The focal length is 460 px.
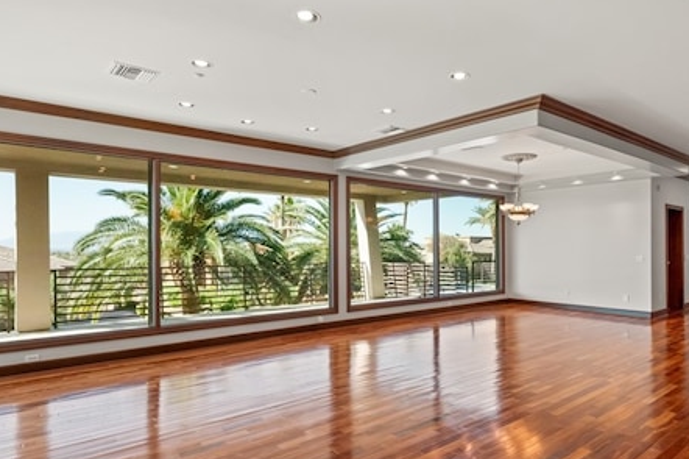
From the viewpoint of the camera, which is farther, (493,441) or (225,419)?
(225,419)

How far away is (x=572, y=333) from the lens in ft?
22.0

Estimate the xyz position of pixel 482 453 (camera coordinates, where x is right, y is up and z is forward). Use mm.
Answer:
(901, -1459, 2798)

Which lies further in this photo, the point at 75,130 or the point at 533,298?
the point at 533,298

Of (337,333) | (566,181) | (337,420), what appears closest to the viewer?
(337,420)

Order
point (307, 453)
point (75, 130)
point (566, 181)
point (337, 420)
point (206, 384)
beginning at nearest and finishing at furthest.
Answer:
point (307, 453) → point (337, 420) → point (206, 384) → point (75, 130) → point (566, 181)

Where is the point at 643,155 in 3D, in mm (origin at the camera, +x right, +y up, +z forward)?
(4350, 1079, 6287)

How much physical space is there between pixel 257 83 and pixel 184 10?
1.38 meters

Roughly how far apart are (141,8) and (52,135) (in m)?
3.10

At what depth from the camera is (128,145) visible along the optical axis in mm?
6188

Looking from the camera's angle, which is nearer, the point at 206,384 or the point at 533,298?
the point at 206,384

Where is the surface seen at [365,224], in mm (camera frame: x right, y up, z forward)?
(443, 87, 8875)

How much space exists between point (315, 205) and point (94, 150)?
338 centimetres

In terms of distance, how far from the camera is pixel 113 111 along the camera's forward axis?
19.2ft

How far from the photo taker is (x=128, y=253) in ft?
22.1

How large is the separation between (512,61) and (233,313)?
5457mm

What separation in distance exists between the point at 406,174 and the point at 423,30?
529 centimetres

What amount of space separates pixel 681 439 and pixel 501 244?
26.0 feet

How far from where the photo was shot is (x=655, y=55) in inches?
141

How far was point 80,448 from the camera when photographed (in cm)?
324

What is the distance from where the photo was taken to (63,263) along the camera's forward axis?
6.54 meters

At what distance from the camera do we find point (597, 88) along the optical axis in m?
4.33

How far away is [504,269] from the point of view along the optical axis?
1055 cm
